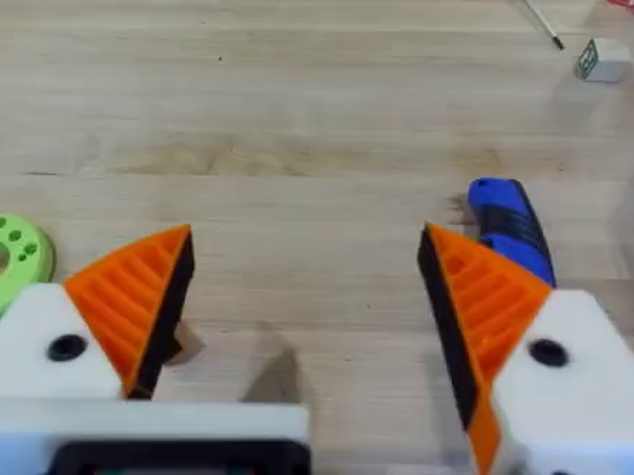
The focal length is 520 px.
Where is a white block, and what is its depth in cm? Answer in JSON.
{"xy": [604, 60], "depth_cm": 48.4}
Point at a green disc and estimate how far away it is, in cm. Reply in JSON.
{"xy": [0, 235], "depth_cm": 41.1}
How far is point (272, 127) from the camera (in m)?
0.49
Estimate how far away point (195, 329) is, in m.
0.39
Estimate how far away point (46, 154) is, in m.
0.47
